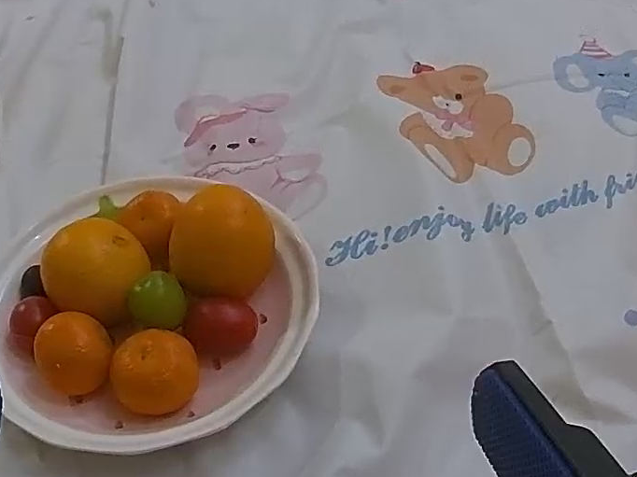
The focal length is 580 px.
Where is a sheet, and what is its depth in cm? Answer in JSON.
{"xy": [493, 329], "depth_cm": 27.3}
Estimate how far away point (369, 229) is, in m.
0.336
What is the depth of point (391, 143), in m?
0.382
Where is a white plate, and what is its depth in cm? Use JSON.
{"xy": [287, 359], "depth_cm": 26.7}
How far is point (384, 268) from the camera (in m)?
0.312
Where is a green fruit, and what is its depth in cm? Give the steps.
Location: (157, 300)
Endpoints: (127, 300), (187, 300)
Span in the image = 187 - 127 = 60 px
Physical span ≈ 3.1 cm
Distance from the camera = focal length * physical span / span in the image = 580 * 3.1 / 60 = 30.0 cm
